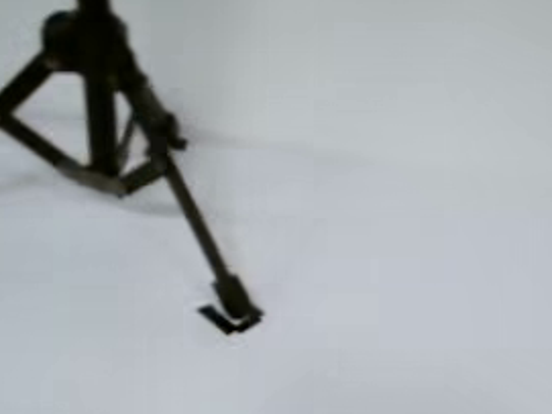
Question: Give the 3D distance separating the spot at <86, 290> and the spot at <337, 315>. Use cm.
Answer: Roughly 11.9 centimetres.

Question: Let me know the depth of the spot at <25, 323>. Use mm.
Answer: Depth: 310 millimetres.

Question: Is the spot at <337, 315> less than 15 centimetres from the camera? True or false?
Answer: false

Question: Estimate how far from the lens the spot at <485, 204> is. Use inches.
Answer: The camera is 17.3 inches from the spot at <485, 204>.

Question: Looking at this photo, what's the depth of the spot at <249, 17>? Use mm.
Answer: I'd say 426 millimetres.

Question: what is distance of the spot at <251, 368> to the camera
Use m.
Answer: The spot at <251, 368> sits about 0.303 metres away.

